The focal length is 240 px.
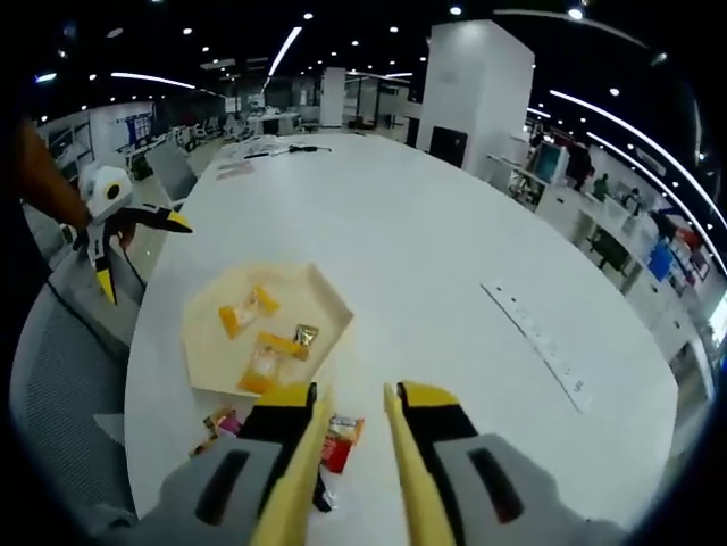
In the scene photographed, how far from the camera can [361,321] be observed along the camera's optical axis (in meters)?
0.308

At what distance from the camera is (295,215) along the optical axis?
20.07 inches

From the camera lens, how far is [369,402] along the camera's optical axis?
0.227 metres

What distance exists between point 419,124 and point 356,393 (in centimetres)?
352.4

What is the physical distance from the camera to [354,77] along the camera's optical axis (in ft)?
15.150

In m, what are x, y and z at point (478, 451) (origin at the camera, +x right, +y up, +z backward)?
(0.036, -0.052, -0.052)

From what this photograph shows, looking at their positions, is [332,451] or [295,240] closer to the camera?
[332,451]

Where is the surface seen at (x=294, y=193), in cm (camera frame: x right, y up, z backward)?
(-17.3, 22.9, -60.2)

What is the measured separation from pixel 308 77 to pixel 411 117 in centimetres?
383.6

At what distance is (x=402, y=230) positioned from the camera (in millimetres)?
495

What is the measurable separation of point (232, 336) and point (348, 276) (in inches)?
7.58

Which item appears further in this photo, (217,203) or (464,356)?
(217,203)

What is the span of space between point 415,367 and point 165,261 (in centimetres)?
48.0

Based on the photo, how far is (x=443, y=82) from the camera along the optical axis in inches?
83.41

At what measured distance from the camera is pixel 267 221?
482 mm

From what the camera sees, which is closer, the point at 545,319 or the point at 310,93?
the point at 545,319

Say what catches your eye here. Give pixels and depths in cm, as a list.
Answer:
- wrapped sweets [339,439]: 18.4 cm
- tray [209,313]: 27.6 cm

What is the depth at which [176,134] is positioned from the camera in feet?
12.572
